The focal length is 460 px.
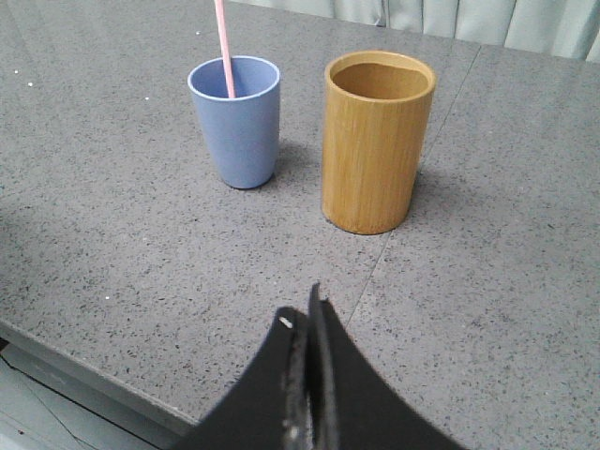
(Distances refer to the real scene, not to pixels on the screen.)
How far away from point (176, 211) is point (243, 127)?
10.6 centimetres

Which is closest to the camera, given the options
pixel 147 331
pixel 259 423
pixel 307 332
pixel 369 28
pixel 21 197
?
pixel 259 423

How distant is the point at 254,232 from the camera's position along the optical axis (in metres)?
0.41

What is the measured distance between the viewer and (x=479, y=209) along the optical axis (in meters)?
0.42

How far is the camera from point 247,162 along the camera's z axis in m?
0.42

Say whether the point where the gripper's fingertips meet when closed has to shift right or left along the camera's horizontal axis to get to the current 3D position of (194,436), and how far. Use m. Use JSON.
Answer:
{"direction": "left", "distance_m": 0.017}

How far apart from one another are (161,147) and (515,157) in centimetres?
37.4

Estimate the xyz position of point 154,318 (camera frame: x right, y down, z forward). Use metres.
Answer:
(-0.106, 0.077, 0.344)

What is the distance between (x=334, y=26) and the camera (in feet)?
2.42

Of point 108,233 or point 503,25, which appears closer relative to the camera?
point 108,233

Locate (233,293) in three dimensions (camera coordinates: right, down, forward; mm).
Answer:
(-49, 62, 359)

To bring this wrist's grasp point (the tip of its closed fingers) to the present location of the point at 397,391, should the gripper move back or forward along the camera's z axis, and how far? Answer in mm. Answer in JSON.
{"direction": "forward", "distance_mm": 184}

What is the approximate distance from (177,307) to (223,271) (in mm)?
47

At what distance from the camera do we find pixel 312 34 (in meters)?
0.72

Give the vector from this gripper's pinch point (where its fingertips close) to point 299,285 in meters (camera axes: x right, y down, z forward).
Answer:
(-0.001, 0.024, 0.247)

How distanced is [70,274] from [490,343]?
32.5 centimetres

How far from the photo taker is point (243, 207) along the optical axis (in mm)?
431

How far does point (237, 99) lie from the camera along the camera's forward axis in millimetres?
365

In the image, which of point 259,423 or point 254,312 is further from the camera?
point 254,312

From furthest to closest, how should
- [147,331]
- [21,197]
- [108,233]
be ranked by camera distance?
[21,197] → [108,233] → [147,331]

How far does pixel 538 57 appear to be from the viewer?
0.65 meters

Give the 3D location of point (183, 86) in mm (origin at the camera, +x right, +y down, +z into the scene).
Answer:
(-148, -166, 603)

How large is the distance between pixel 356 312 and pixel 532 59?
1.643ft

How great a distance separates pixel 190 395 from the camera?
301 mm

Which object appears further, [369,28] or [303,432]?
[369,28]

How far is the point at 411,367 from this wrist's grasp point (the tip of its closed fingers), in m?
0.22

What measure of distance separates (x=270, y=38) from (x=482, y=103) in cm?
33.0
